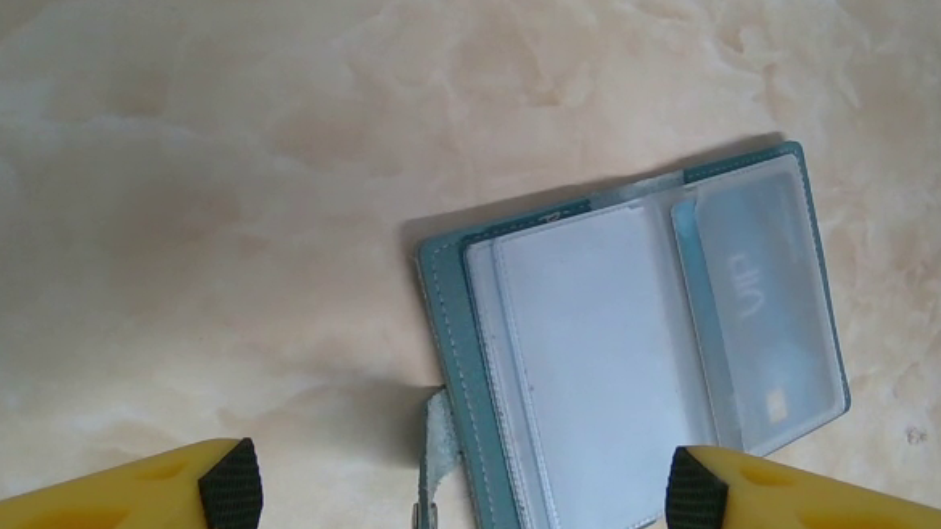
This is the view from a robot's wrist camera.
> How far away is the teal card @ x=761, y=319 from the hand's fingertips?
153 mm
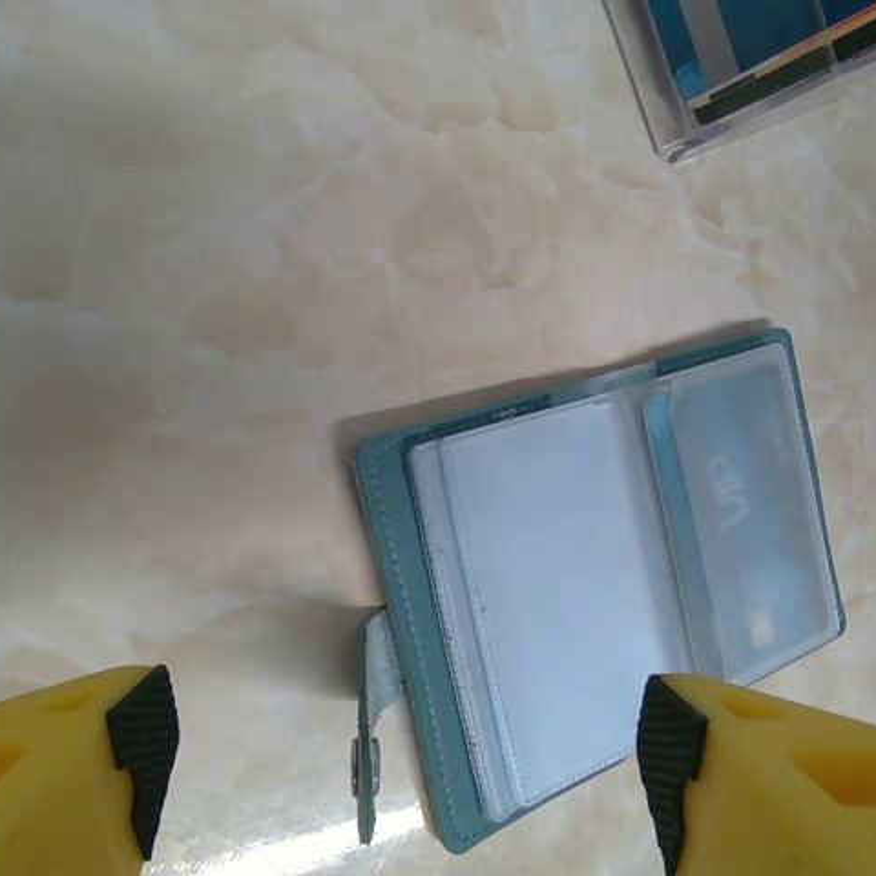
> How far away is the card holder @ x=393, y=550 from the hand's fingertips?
72 mm
